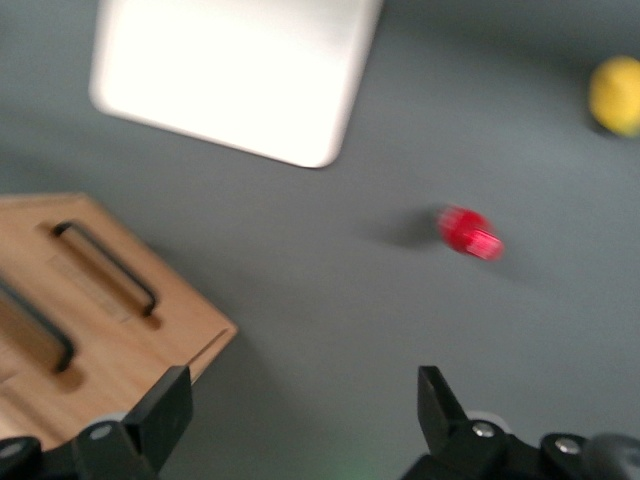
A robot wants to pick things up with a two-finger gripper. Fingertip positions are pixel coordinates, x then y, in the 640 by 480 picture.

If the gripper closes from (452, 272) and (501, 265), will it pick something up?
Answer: No

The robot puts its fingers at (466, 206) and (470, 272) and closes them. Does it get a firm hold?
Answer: Yes

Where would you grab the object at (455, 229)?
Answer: [[439, 235], [508, 245]]

